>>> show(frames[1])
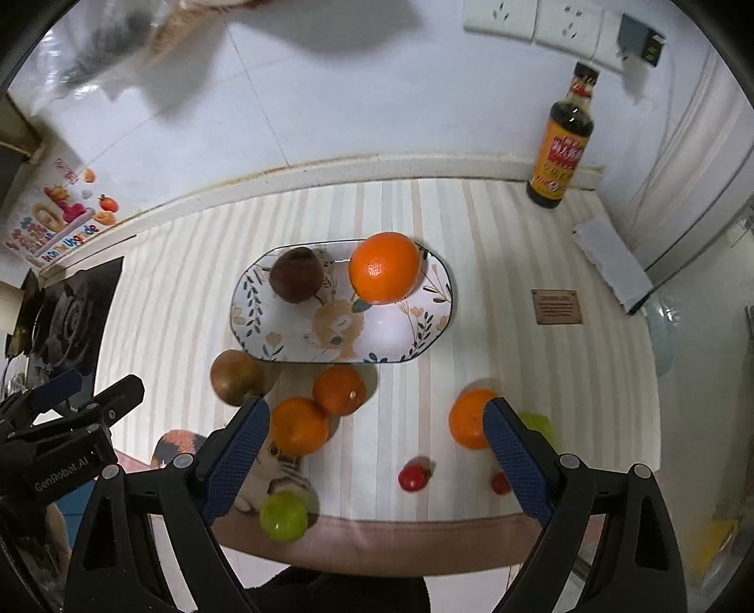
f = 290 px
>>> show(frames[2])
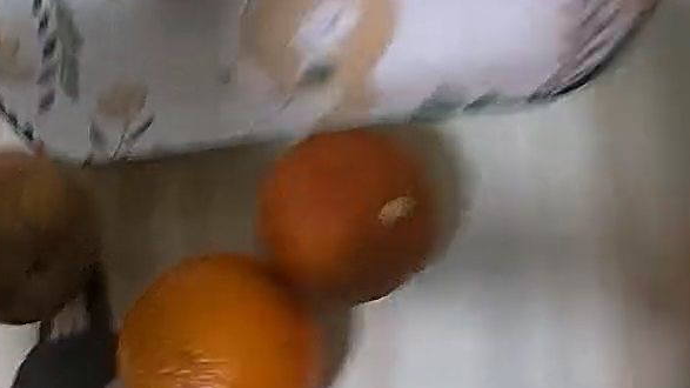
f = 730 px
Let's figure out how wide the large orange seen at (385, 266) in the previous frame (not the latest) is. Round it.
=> around 0.08m
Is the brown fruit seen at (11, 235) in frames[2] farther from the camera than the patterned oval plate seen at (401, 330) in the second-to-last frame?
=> no
